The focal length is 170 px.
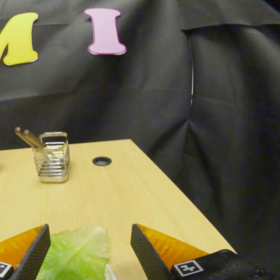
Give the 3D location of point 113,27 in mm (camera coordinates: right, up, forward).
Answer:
(-72, 589, 608)

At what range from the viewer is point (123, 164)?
0.504m

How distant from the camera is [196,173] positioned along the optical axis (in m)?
0.833

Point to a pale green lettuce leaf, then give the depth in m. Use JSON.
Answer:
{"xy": [73, 262], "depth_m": 0.155}

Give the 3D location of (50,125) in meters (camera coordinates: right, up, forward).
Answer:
(-0.379, 0.075, 0.659)

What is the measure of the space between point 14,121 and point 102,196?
21.84 inches

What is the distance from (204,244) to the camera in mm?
225

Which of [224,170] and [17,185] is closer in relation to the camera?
[17,185]

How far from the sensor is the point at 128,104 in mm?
777

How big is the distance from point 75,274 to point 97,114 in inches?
27.30

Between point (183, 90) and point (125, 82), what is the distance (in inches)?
11.89

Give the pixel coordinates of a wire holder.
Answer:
(53, 161)

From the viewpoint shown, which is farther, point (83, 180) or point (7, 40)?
point (7, 40)

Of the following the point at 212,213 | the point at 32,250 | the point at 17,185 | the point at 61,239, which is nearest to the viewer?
the point at 32,250

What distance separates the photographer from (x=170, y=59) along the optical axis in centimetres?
75.1

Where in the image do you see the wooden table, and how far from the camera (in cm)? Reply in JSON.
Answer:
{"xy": [102, 196], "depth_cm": 34.0}

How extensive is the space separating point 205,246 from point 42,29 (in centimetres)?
94.9

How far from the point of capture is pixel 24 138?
0.873ft

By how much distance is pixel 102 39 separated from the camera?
61.4 cm

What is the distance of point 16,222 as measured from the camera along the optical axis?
0.210 meters
